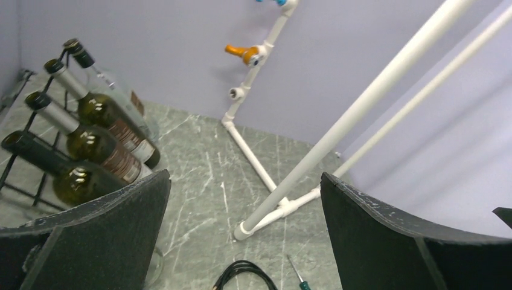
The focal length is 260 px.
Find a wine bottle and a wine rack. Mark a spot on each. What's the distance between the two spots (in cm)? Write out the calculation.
Wine bottle: pixel (100, 112), depth ≈ 49.0 cm
Wine rack: pixel (36, 196), depth ≈ 48.2 cm
Gap in the image plane ≈ 19.7 cm
Depth gap = 49.0 − 48.2 = 0.8 cm
Total distance = √(gap in the image plane² + depth gap²) = √(19.7² + 0.8²) = 19.7 cm
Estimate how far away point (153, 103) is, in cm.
82.3
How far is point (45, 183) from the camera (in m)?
0.515
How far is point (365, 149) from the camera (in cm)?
77.0
